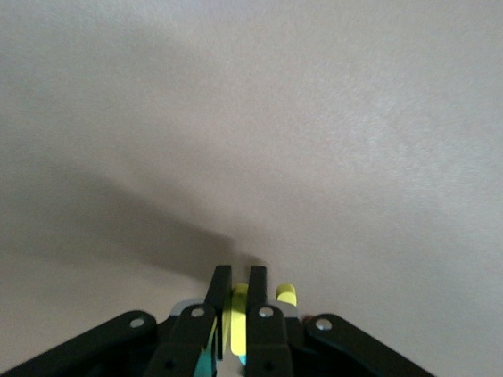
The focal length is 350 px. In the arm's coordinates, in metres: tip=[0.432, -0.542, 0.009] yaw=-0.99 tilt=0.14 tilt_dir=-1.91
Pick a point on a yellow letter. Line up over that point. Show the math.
Yellow letter: at (238, 309)
Spot straight below the gripper: (239, 280)
Offset right in the picture ≈ -0.001 m
Offset up in the picture ≈ 0.004 m
Picture right, in the arm's axes = (cos(yaw), sin(yaw)) = (cos(-0.99), sin(-0.99)) = (0.549, -0.836)
Picture up, in the arm's axes = (-sin(yaw), cos(yaw)) = (0.836, 0.549)
Move = offset right * picture right + offset up * picture up = -0.001 * (0.549, -0.836) + 0.004 * (0.836, 0.549) = (0.003, 0.003) m
New position = tip + move = (0.432, -0.542) + (0.003, 0.003) = (0.435, -0.539) m
Distance to move = sqrt(0.003^2 + 0.003^2) = 0.004 m
Lined up before moving (within 0.02 m)? 0.004 < 0.02, so yes
